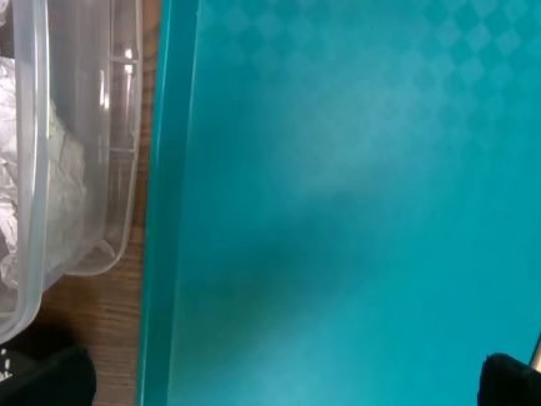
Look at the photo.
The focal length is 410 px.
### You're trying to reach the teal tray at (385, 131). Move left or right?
From what I can see, right.

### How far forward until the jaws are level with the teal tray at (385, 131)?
0.16 metres more.

